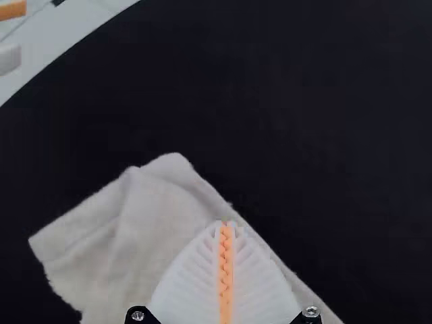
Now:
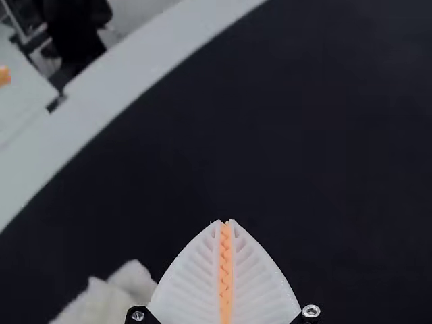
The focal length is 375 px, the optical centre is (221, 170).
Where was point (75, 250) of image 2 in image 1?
[68, 145]
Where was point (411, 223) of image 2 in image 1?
out of view
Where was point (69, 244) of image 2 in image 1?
[60, 138]
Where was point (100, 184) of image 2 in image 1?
[106, 69]
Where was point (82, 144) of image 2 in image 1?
[87, 29]
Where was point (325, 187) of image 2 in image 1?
[382, 93]
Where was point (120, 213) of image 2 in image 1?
[130, 100]
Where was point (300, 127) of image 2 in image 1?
[349, 30]
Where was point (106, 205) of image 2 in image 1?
[112, 91]
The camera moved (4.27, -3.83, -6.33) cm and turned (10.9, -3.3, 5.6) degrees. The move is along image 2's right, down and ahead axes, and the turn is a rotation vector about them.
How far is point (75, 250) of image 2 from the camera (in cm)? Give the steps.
Match in image 1: (68, 145)
Lens distortion: too large to triangulate
Depth by eye ~ 35.8 cm
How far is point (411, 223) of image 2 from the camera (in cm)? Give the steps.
Match in image 1: out of view, so can't triangulate
Depth by eye ~ 26.9 cm
